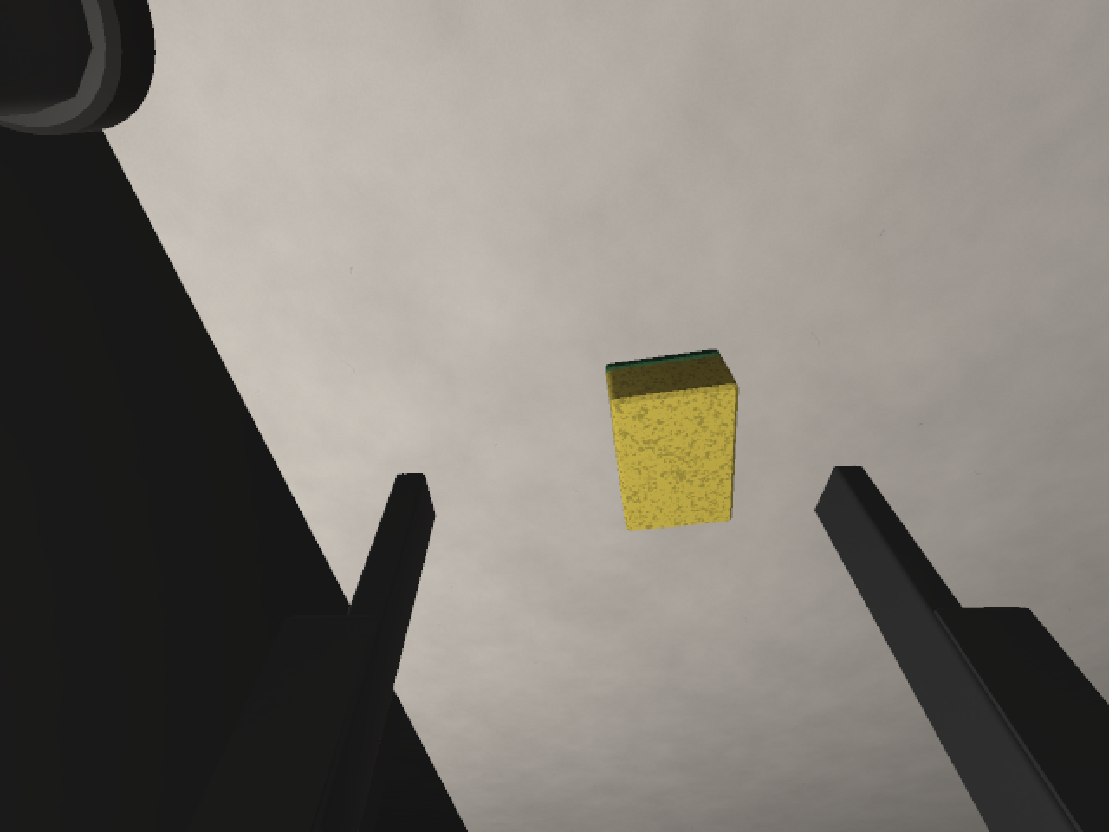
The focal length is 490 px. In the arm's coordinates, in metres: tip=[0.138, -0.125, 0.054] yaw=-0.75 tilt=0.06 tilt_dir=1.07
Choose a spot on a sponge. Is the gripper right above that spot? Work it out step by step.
Sponge: at (674, 439)
Spot straight below the gripper: (598, 306)
Error right in the picture: about 0.036 m
Error up in the picture: about -0.054 m
Picture right, in the arm's axes = (cos(yaw), sin(yaw)) = (cos(-0.75), sin(-0.75)) = (0.732, -0.682)
Picture up, in the arm's axes = (-sin(yaw), cos(yaw)) = (0.682, 0.732)
Move = error right * picture right + error up * picture up = 0.036 * (0.732, -0.682) + (-0.054) * (0.682, 0.732) = (-0.010, -0.064) m
New position = tip + move = (0.138, -0.125) + (-0.010, -0.064) = (0.128, -0.189) m
Length of the move = sqrt((-0.010)^2 + (-0.064)^2) = 0.065 m
Lined up (within 0.02 m)? 0.065 >= 0.02, so no
